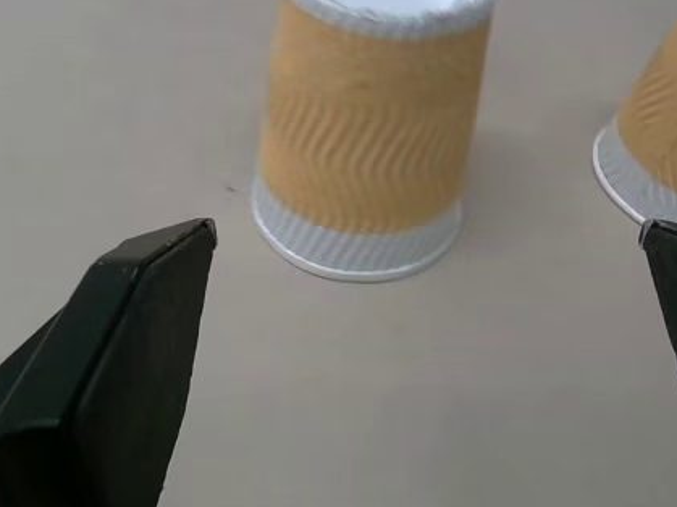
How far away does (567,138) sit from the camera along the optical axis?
0.244 metres

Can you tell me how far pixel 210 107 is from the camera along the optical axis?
0.238 m

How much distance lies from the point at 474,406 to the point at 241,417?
0.060 m

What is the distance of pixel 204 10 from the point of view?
277 mm

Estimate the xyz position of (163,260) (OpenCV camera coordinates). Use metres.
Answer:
(-0.022, 0.001, 0.080)

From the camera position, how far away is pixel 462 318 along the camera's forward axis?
0.613ft

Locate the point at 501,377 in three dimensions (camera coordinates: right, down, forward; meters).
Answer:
(0.045, 0.034, 0.175)

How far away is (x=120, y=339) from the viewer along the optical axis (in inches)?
2.66

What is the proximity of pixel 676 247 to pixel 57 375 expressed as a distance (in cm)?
8.0

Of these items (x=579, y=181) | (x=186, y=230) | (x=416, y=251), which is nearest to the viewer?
(x=186, y=230)

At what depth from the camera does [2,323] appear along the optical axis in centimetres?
17.4

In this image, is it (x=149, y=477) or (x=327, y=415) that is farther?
(x=327, y=415)

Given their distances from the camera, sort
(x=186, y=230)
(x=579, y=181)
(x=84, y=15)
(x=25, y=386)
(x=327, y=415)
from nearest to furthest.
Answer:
1. (x=25, y=386)
2. (x=186, y=230)
3. (x=327, y=415)
4. (x=579, y=181)
5. (x=84, y=15)

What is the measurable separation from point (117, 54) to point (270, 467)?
18.0 centimetres

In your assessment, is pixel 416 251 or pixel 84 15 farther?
pixel 84 15

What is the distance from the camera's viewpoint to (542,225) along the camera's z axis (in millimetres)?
213

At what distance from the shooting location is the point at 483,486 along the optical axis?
15.5 cm

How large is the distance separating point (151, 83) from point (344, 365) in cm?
14.0

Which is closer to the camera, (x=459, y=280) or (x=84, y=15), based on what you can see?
(x=459, y=280)

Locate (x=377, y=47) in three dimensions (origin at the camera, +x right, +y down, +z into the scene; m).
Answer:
(0.009, -0.048, 0.143)

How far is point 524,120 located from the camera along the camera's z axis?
0.815 ft

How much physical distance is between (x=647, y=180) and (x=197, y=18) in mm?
195

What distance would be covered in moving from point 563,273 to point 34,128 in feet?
0.613
